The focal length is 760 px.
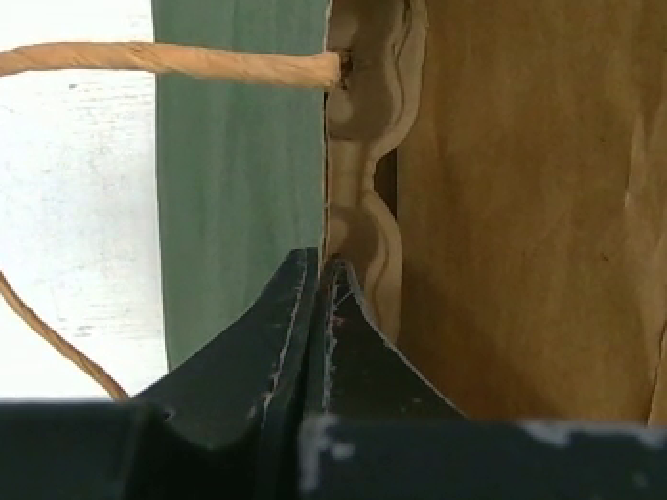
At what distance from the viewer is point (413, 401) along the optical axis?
0.265 ft

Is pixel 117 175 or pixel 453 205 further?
pixel 117 175

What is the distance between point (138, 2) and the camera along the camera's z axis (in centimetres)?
38.6

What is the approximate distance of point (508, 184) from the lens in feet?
0.933

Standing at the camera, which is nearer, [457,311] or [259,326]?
[259,326]

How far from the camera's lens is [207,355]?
9.5 cm

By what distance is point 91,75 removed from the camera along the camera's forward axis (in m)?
0.390

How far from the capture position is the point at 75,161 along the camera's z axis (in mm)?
396

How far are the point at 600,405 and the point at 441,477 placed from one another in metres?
0.231

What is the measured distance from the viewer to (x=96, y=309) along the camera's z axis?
1.349 ft

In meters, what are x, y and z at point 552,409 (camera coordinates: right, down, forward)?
(0.077, 0.055, 0.267)

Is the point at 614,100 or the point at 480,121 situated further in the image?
the point at 480,121

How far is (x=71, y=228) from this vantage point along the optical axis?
1.319 ft

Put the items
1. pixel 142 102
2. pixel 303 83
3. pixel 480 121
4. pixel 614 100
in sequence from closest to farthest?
pixel 303 83, pixel 614 100, pixel 480 121, pixel 142 102

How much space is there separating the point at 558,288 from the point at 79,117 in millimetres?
262

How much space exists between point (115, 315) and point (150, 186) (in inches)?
2.84

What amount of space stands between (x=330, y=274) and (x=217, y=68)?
1.69 inches

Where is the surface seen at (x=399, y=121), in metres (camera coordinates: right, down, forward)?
(0.031, -0.060, 0.347)

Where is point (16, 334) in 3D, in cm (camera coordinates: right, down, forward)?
(-16.9, 4.4, 40.8)

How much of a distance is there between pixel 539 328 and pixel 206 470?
0.794 feet

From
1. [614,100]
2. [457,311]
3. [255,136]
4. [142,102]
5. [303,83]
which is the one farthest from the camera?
[142,102]

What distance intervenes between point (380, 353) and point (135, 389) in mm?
354

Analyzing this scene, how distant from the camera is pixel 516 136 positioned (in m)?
0.278
